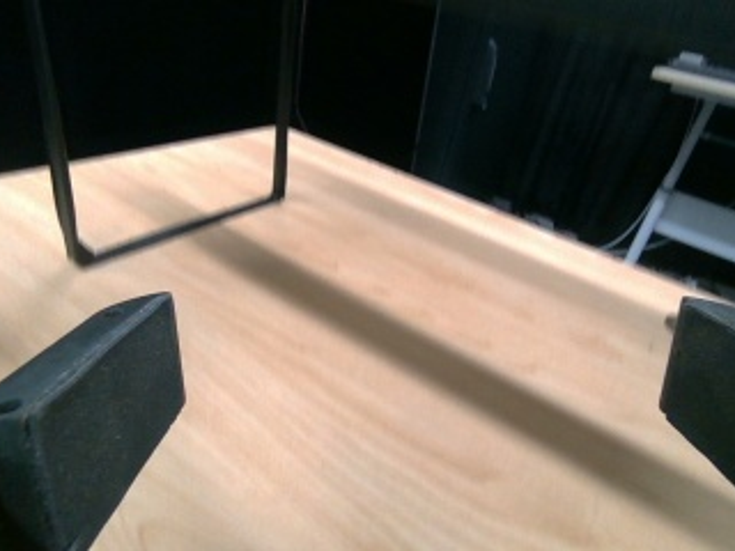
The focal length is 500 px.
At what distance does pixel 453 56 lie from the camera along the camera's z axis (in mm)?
1364

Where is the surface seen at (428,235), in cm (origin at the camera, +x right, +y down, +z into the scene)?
(5.7, -3.8, 46.8)

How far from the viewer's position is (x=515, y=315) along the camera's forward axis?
374 millimetres

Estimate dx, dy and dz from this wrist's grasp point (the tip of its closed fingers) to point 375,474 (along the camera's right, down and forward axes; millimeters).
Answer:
(-7, 87, 126)

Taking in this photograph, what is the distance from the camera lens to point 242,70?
1.383 metres

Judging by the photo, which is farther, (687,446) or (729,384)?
(687,446)

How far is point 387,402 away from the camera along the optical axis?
0.279 m

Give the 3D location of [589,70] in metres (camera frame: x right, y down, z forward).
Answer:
(0.817, -0.758, 1.814)

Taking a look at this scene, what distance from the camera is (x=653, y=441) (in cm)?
28.2

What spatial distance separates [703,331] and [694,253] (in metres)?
2.003

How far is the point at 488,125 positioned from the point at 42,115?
159.2 centimetres

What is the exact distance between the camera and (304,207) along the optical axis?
0.479 metres

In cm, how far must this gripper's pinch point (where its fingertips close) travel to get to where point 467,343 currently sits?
23.5

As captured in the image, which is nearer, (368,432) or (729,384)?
(729,384)

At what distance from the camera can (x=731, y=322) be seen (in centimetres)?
7.7

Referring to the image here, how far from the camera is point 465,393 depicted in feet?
0.965

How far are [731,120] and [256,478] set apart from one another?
1.798 m

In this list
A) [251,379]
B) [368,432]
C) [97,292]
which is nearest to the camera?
[368,432]

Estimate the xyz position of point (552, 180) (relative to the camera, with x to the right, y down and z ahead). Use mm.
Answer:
(762, -392, 2037)

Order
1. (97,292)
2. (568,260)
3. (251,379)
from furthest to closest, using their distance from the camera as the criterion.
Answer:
1. (568,260)
2. (97,292)
3. (251,379)

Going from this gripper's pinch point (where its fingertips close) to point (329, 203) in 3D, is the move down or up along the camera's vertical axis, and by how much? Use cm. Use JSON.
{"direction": "up", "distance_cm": 8.1}

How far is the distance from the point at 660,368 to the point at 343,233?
0.882 ft

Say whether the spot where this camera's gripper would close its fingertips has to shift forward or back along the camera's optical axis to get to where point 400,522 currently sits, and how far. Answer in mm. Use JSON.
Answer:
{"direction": "forward", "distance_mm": 106}

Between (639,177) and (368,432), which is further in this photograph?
(639,177)

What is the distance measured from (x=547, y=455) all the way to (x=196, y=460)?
178 mm

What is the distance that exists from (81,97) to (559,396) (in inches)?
45.06

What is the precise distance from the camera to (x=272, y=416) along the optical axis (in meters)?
0.258
